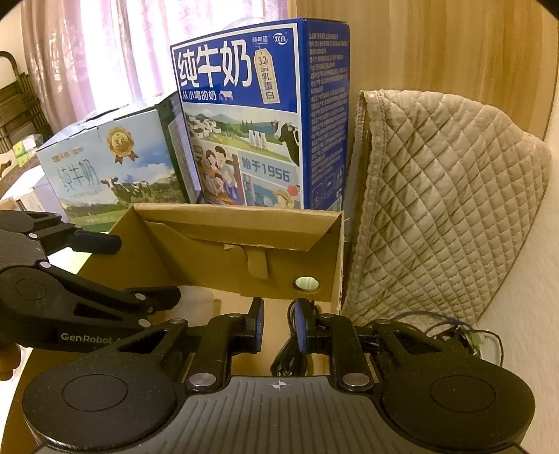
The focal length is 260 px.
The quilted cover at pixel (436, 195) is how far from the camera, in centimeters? Roughly 34.8 centimeters.
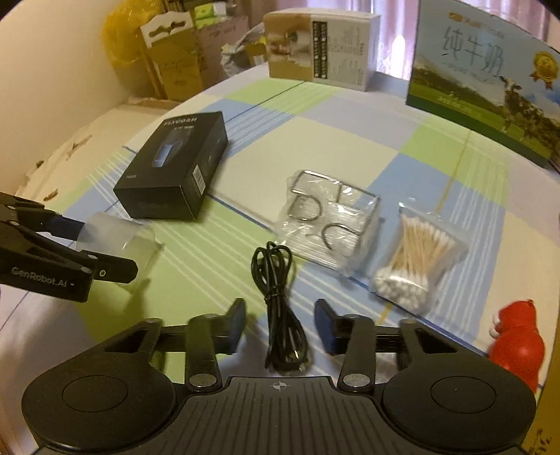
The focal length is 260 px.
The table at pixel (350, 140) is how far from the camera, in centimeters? Roughly 28.5 centimeters.
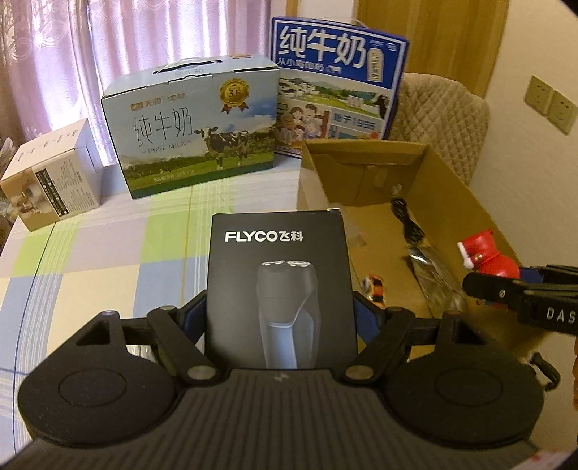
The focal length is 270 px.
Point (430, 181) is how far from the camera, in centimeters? Roughly 37.9 centimeters.
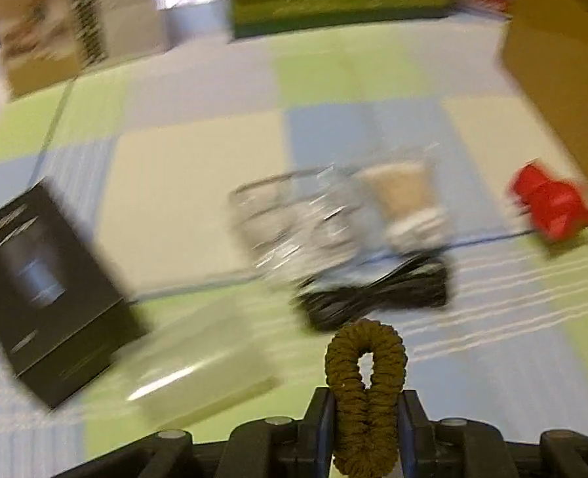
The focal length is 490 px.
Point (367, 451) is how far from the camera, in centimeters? Roughly 13.5 centimeters.
